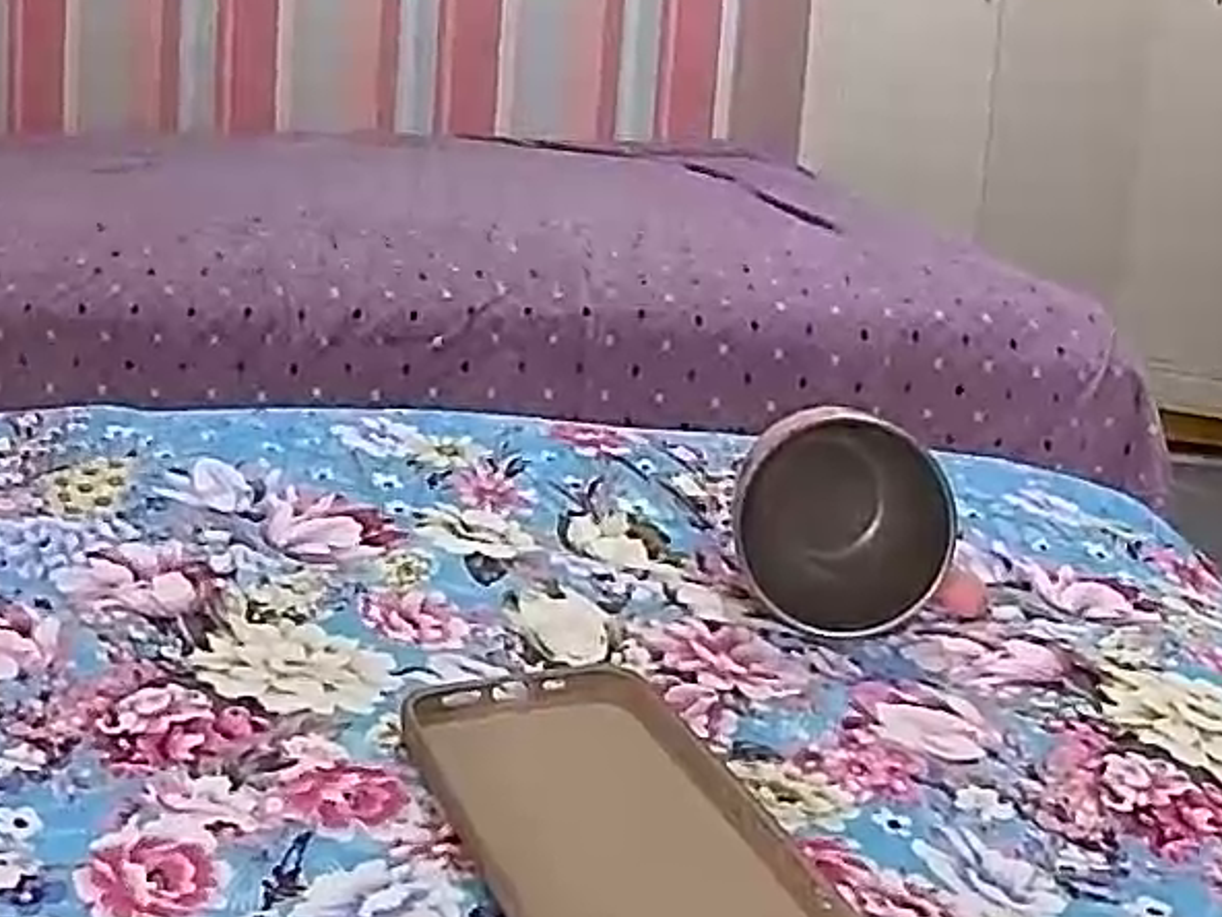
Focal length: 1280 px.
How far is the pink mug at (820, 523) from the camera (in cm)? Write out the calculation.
Real span ≈ 7.9 cm
Edge pixels: (733, 523), (956, 523)
Apparent span = 956 - 733 = 223 px
Depth = focal length * real span / apparent span = 1280 * 7.9 / 223 = 45.3 cm
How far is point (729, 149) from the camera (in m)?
2.62
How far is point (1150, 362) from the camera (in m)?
2.52
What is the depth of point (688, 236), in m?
1.29
